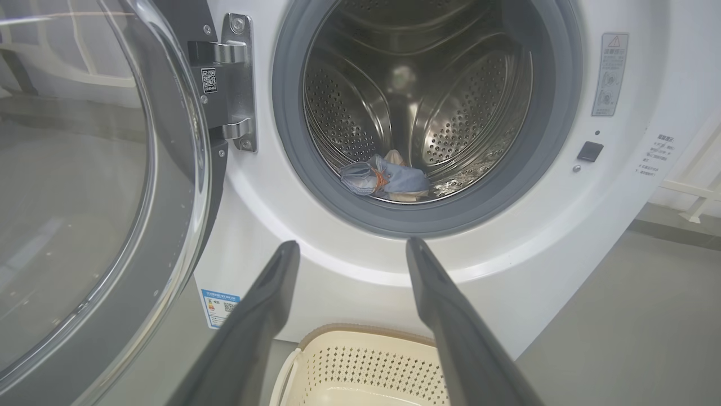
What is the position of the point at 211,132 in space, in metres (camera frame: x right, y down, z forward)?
(-0.143, -0.068, 0.270)

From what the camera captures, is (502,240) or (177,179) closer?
(177,179)

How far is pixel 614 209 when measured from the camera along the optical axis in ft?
1.04

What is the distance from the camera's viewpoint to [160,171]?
19.6 centimetres

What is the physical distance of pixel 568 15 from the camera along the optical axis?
0.24 m

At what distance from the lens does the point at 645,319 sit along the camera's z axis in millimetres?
692

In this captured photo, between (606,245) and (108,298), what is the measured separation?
52.7 cm

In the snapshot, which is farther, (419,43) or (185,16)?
(419,43)

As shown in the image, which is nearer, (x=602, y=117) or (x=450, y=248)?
(x=602, y=117)

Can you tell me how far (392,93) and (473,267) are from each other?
1.297 feet

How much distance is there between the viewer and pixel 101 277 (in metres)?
0.20

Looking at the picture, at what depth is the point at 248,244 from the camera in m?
0.40

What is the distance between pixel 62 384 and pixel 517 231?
1.460 ft

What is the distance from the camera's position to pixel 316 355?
1.410ft

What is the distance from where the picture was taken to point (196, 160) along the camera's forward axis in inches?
6.25

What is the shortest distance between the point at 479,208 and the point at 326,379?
380 mm

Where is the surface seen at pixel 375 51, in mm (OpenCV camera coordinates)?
(40, -306, 554)
